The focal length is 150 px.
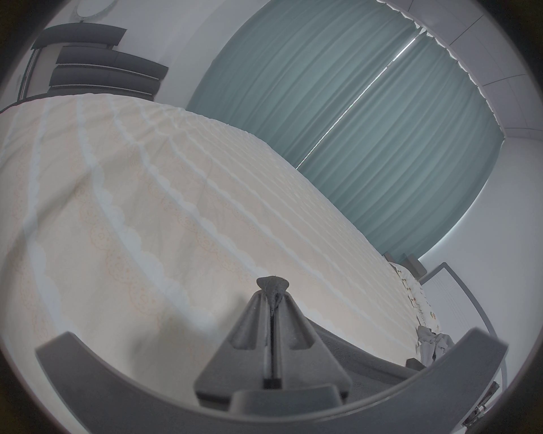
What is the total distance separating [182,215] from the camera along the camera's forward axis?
141mm

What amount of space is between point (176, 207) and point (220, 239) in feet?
0.198

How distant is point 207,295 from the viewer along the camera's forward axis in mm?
103

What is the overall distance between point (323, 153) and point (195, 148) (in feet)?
4.071

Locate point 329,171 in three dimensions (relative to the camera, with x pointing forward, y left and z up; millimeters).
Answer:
(1265, -550, 423)

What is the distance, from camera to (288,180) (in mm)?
603

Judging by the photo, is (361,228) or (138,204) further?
(361,228)

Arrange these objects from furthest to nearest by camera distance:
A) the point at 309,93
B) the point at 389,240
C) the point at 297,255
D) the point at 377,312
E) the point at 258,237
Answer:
1. the point at 389,240
2. the point at 309,93
3. the point at 377,312
4. the point at 297,255
5. the point at 258,237

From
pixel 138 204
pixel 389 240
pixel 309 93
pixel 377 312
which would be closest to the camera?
pixel 138 204

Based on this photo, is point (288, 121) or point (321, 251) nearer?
point (321, 251)

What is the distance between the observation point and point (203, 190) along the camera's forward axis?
193mm

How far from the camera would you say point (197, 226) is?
14.6cm

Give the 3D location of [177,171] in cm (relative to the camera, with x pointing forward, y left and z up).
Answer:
(18.3, 13.2, 6.5)

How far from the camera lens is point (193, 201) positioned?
0.542ft

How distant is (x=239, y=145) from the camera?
1.674ft

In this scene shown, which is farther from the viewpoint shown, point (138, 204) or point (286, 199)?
point (286, 199)

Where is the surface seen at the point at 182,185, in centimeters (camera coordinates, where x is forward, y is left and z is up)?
(17.1, 11.3, 4.1)

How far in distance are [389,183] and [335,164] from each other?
55.5 cm

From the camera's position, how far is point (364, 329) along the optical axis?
19.2cm

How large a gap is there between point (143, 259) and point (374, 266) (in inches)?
30.87

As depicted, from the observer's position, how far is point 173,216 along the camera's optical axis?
0.132 m

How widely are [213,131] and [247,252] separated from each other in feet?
1.529
